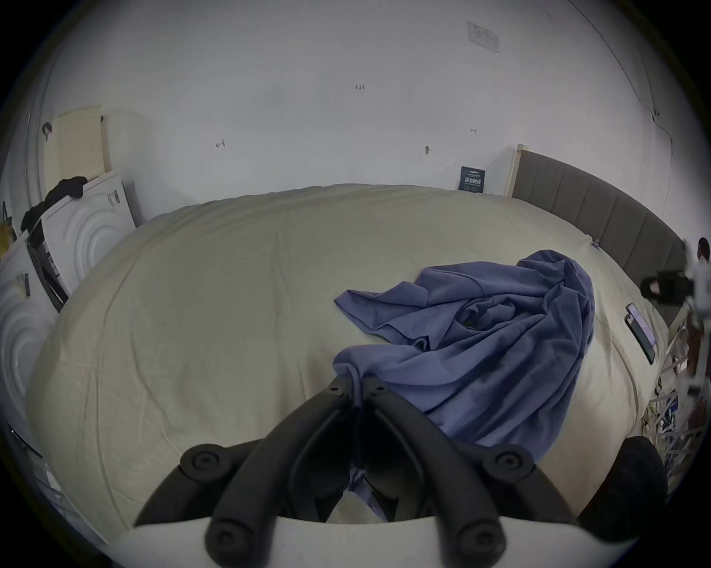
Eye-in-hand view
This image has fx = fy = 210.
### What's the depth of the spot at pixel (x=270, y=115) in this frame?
661mm

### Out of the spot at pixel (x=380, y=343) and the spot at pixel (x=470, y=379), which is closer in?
the spot at pixel (x=470, y=379)

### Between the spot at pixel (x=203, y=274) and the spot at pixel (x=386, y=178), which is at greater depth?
the spot at pixel (x=386, y=178)

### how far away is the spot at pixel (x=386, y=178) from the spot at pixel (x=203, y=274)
885mm

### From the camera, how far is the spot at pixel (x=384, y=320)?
247mm

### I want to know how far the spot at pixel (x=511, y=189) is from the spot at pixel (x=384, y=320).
1292mm

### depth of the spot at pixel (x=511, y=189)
947mm

